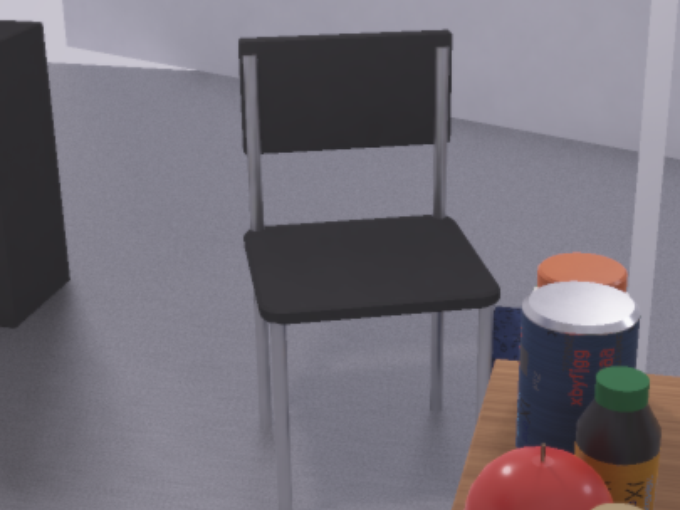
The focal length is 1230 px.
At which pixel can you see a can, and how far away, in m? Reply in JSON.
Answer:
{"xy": [568, 356], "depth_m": 0.746}

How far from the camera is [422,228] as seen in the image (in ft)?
8.233

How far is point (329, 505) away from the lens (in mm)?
2411

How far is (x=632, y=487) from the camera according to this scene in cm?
69.1

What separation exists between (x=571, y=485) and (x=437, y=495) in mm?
1823

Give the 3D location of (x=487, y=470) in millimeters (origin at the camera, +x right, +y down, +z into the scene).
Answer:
(81, 118, 674)

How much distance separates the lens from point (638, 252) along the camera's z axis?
2147mm

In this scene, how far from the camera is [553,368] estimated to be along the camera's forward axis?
0.754 meters

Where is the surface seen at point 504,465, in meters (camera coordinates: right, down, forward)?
(0.089, 0.114, 0.666)

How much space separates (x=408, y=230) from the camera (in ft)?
8.208

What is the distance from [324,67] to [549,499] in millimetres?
1847

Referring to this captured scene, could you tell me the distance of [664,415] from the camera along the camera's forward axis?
0.856 metres

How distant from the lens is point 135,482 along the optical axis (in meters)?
2.504

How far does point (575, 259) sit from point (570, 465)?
0.785ft
